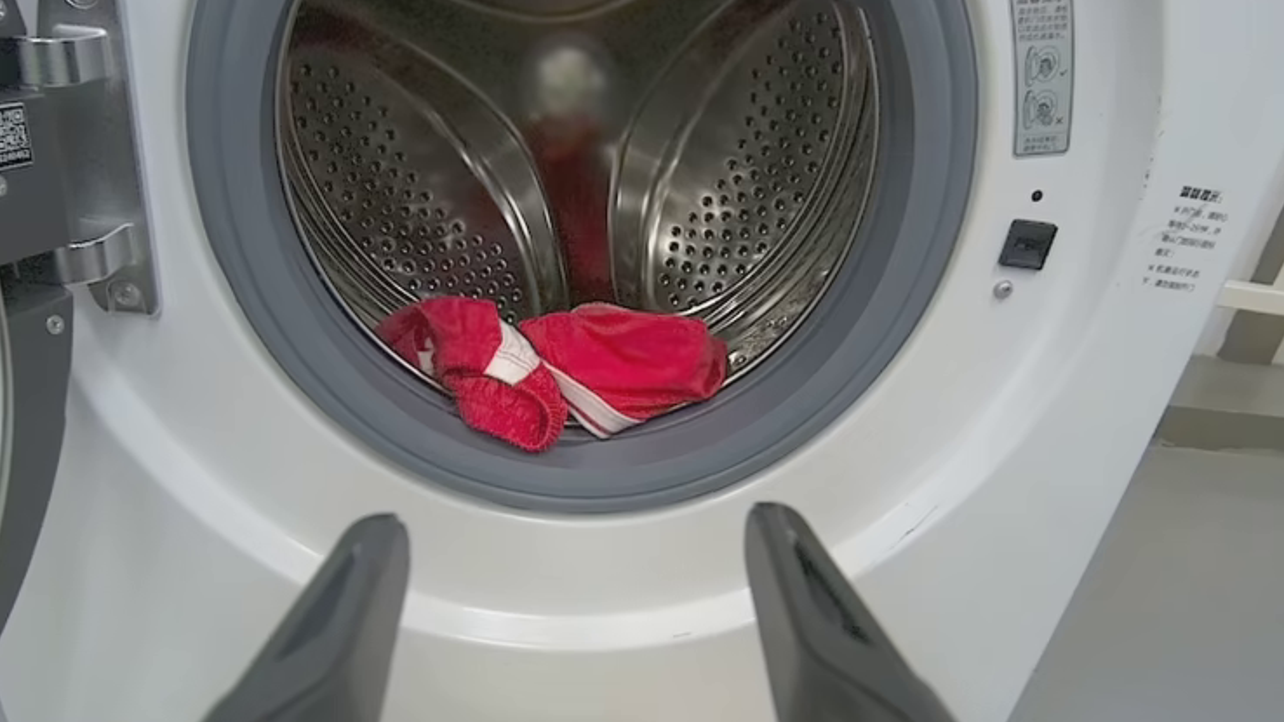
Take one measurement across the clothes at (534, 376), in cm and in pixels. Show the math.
True span ≈ 16.4 cm
Edge pixels: (422, 372), (721, 383)
Apparent span = sqrt((721 - 422)^2 + (383 - 372)^2) = 299 px
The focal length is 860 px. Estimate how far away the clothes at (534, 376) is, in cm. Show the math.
Distance from the camera = focal length * true span / apparent span = 860 * 16.4 / 299 = 47.2 cm
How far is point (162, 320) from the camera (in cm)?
37.0
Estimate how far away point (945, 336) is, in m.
0.400
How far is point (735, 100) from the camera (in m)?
0.634
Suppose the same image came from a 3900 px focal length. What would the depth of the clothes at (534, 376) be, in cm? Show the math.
Distance from the camera = focal length * true span / apparent span = 3900 * 16.4 / 299 = 213.9 cm
